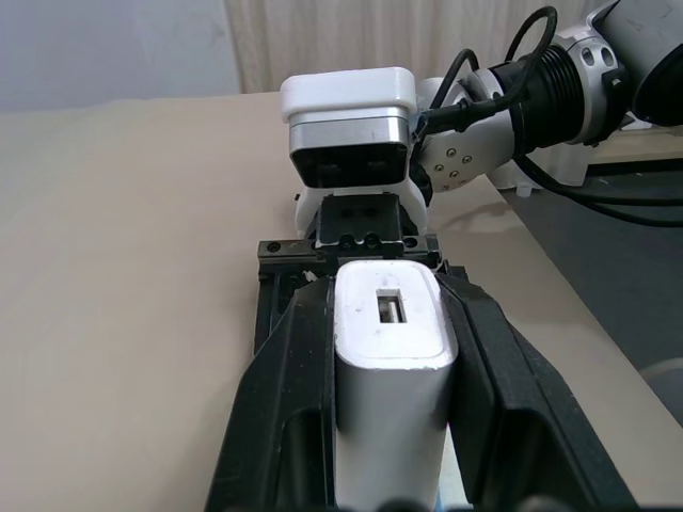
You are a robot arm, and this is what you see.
**Depth to pixel (355, 193), please.**
189 mm.

**How far does pixel (355, 193) sit from pixel (350, 411)?**
127 mm.

**Of pixel (340, 179) and pixel (250, 380), which one is farther from the camera?**
Pixel (340, 179).

**Which object, pixel (328, 186) or pixel (418, 320), has more distance to the camera?**
Pixel (328, 186).

**i need the depth for pixel (453, 417)**
77 mm.

**how far away is pixel (340, 179) from pixel (328, 186)**
9 mm.

